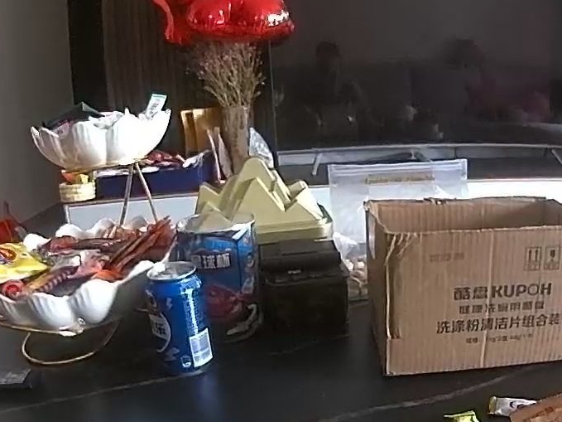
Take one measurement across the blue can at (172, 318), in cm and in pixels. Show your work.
Actual size ≈ 6.0 cm
Edges: (150, 322), (206, 313)
Size in the image = sqrt((206 - 150)^2 + (322 - 313)^2) = 57 px
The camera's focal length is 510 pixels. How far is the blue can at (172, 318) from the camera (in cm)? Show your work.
Distance from the camera = focal length * actual size / size in the image = 510 * 6.0 / 57 = 53.7 cm
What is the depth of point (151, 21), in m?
1.688
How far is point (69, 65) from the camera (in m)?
3.309
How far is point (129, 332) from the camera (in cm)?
63.1
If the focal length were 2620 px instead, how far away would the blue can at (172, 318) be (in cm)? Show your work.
Distance from the camera = focal length * actual size / size in the image = 2620 * 6.0 / 57 = 275.8 cm
